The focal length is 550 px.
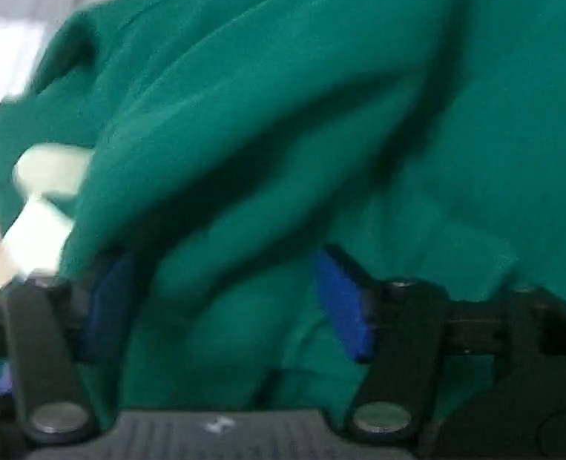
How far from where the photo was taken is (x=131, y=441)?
0.057 metres

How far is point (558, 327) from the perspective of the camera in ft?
0.276

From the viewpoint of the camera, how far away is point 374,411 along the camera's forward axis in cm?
6.4

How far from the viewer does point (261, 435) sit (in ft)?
0.198

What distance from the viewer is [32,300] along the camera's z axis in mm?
86

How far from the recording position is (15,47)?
0.571m

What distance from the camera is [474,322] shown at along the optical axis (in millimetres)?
91
